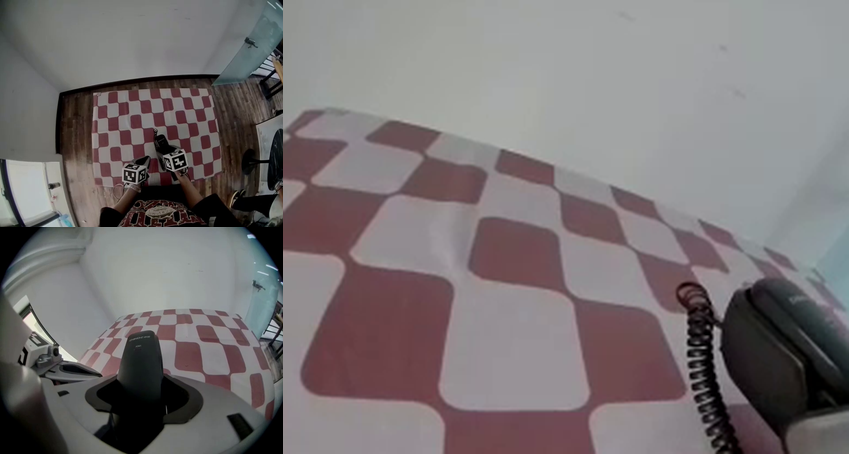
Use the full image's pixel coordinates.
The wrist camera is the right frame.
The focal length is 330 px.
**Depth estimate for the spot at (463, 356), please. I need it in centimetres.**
~16.9 centimetres

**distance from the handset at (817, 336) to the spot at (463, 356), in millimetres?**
~172 millimetres

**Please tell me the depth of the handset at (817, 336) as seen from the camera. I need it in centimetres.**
~11.0 centimetres

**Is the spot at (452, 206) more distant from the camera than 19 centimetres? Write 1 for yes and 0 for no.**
1

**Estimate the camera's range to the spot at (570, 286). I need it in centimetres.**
~24.3 centimetres

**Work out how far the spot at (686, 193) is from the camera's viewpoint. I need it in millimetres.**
~1067 millimetres

